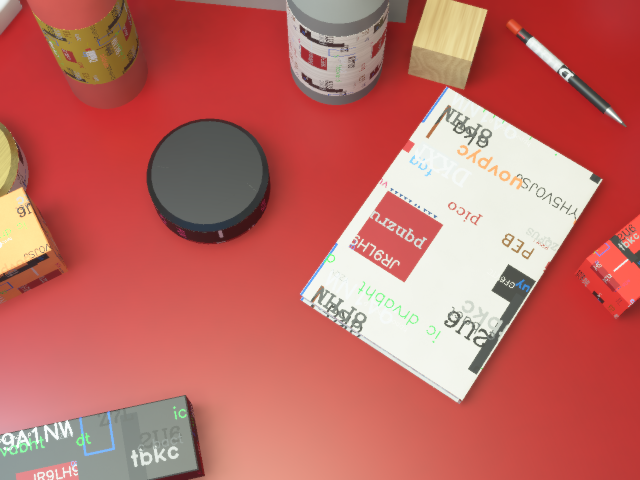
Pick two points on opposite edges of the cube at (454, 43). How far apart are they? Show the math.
Real size ≈ 4.4 cm
Edge pixels: (416, 33), (475, 49)
Size in pixels = √((475 - 416)² + (49 - 33)²) = 61 px
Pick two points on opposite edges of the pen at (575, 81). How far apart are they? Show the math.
Real size ≈ 11.9 cm
Edge pixels: (508, 21), (626, 126)
Size in pixels = √((626 - 508)² + (126 - 21)²) = 158 px
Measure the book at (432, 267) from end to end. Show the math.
Real size ≈ 19.2 cm
Edge pixels: (379, 350), (521, 131)
Size in pixels = √((521 - 379)² + (350 - 131)²) = 261 px
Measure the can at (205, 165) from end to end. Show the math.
Real size ≈ 8.8 cm
Edge pixels: (196, 120), (221, 242)
Size in pixels = √((221 - 196)² + (242 - 120)²) = 125 px
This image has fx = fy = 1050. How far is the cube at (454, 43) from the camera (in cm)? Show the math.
Depth = focal length · real size / size in pixels = 1050 · 4.4 / 61 = 75.7 cm
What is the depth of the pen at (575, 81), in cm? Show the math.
Depth = focal length · real size / size in pixels = 1050 · 11.9 / 158 = 79.1 cm
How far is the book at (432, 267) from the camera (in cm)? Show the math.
Depth = focal length · real size / size in pixels = 1050 · 19.2 / 261 = 77.2 cm
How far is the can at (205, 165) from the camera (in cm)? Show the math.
Depth = focal length · real size / size in pixels = 1050 · 8.8 / 125 = 73.9 cm
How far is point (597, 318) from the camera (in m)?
0.726
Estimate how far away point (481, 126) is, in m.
0.756
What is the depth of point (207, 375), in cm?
71.4
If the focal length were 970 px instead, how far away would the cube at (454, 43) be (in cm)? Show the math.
Depth = focal length · real size / size in pixels = 970 · 4.4 / 61 = 70.0 cm
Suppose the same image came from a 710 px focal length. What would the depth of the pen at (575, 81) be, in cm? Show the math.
Depth = focal length · real size / size in pixels = 710 · 11.9 / 158 = 53.5 cm
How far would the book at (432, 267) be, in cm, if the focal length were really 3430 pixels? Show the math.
Depth = focal length · real size / size in pixels = 3430 · 19.2 / 261 = 252.3 cm
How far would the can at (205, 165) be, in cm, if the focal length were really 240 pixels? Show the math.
Depth = focal length · real size / size in pixels = 240 · 8.8 / 125 = 16.9 cm
